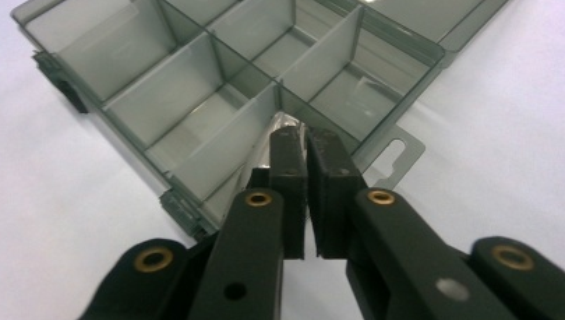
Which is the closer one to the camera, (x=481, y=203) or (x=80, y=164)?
(x=481, y=203)

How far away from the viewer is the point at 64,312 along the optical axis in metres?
0.140

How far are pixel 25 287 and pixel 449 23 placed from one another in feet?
0.949

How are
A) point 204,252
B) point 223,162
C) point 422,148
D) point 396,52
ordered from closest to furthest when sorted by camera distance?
point 204,252
point 223,162
point 422,148
point 396,52

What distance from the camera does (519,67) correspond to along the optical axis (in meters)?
0.186

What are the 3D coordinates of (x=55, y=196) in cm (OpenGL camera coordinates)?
(-12.6, -2.0, -16.5)

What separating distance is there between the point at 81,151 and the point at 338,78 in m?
0.160

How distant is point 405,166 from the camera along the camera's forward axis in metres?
0.162

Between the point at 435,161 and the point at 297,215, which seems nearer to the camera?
the point at 297,215

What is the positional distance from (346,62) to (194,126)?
0.101 meters

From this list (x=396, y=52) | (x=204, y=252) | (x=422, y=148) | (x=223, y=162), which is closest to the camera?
(x=204, y=252)

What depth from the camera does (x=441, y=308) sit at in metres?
0.046

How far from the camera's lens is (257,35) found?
0.184m

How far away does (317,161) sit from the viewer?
0.089 meters

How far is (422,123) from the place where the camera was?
17.3cm

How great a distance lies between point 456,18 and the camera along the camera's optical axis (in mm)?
204

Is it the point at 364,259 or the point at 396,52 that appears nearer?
the point at 364,259

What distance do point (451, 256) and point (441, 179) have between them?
4.51 inches

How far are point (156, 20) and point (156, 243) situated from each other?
0.162m

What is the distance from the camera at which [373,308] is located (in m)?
0.067

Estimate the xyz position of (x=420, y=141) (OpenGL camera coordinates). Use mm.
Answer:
(77, 10, -168)

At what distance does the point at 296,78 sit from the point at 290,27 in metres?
0.076

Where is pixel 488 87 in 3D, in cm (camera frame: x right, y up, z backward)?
(12.3, 4.3, -18.1)
